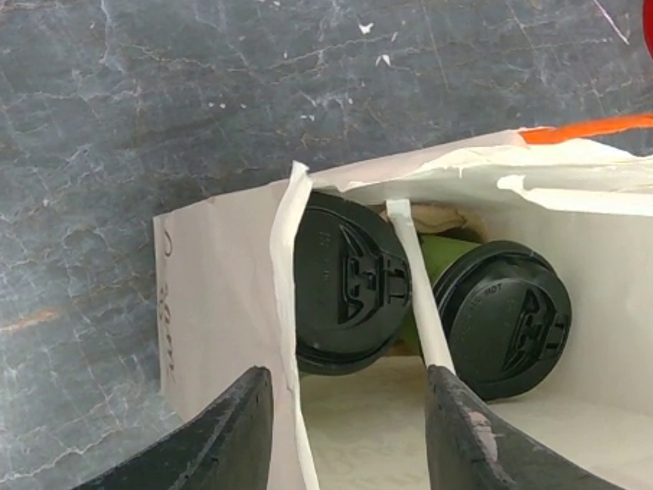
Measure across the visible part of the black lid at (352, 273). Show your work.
Real span ≈ 8.1 cm
Edge pixels: (352, 202), (352, 371)
Span in pixels = 371 − 202 = 169 px
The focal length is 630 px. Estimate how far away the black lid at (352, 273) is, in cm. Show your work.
Depth = focal length × real span ÷ span in pixels = 630 × 8.1 ÷ 169 = 30.2 cm
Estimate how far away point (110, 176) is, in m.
0.373
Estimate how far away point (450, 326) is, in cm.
31.8
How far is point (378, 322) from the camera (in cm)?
28.5
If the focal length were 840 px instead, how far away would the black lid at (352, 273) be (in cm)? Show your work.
Depth = focal length × real span ÷ span in pixels = 840 × 8.1 ÷ 169 = 40.3 cm
